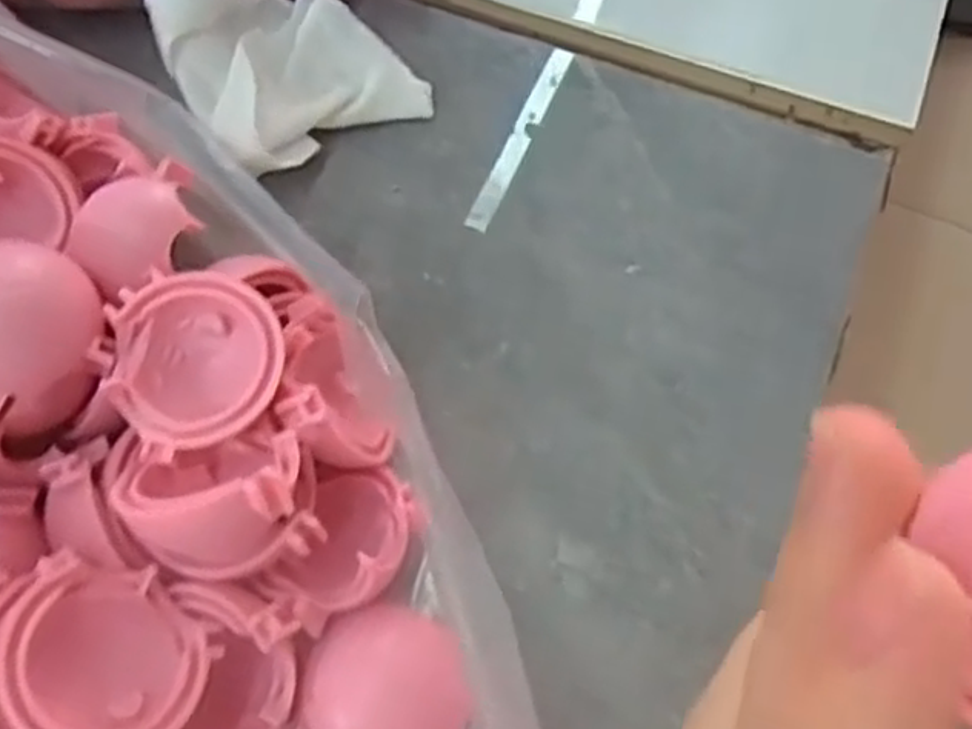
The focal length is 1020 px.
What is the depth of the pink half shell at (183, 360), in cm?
17.1
